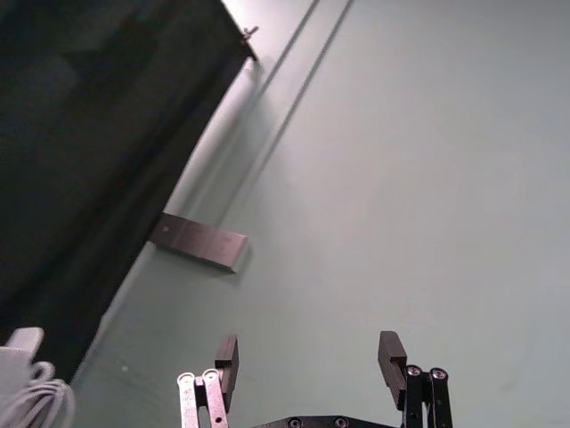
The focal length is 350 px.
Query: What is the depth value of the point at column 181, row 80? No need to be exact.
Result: That's 37 inches.
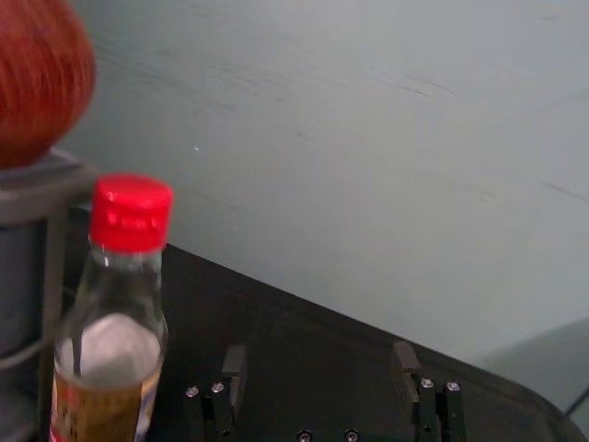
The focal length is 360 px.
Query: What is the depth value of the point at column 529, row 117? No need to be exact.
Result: That's 22 inches.
